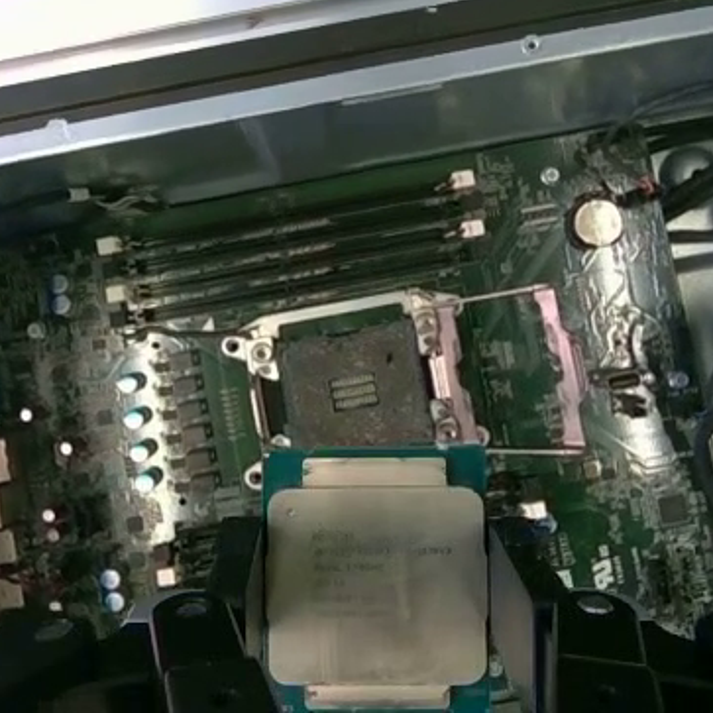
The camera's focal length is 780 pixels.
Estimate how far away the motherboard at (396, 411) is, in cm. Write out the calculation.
True size ≈ 28.2 cm
Opposite edges: (5, 458), (693, 376)
Size in the image = √((693 − 5)² + (458 − 376)²) = 693 px
Depth = focal length × true size / size in the image = 780 × 28.2 / 693 = 31.7 cm
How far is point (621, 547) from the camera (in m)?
0.320
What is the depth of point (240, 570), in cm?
13.3
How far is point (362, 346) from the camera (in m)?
0.325
